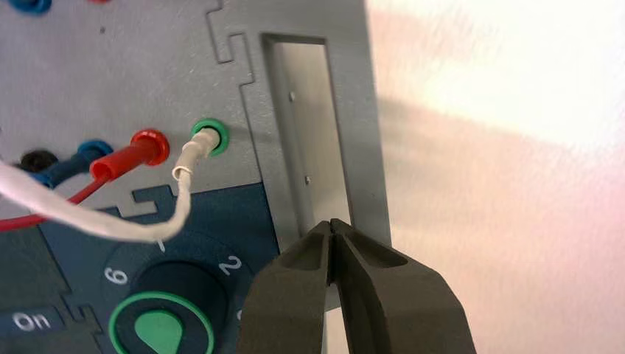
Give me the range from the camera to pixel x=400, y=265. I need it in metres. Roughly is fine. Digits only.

0.09

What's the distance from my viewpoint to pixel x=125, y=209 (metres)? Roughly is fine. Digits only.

0.13

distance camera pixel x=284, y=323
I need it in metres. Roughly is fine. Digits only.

0.07

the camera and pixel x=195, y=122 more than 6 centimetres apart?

yes

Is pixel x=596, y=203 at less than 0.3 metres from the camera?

yes

